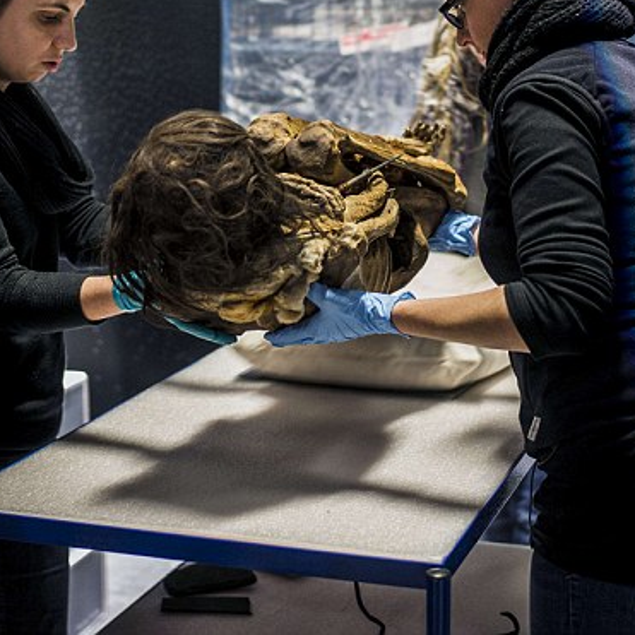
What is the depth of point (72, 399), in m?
3.160
